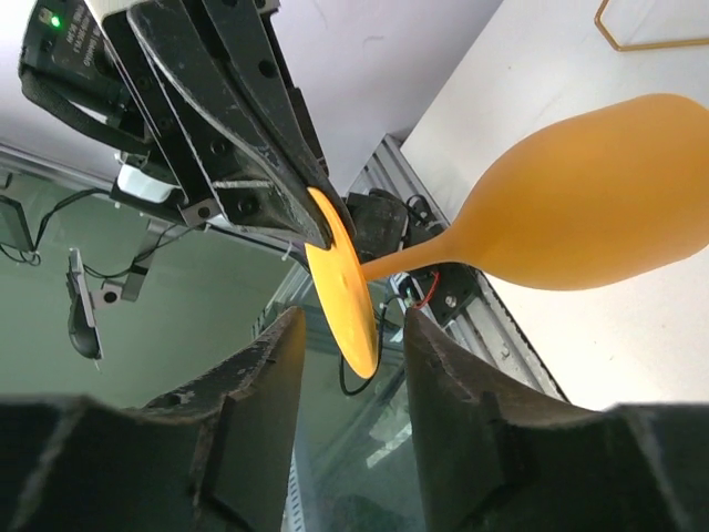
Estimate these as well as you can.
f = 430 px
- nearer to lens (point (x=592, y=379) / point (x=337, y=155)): point (x=592, y=379)
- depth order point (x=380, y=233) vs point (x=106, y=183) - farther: point (x=106, y=183)
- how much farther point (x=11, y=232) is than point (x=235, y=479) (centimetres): 62
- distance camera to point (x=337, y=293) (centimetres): 17
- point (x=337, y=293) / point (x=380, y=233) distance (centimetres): 33
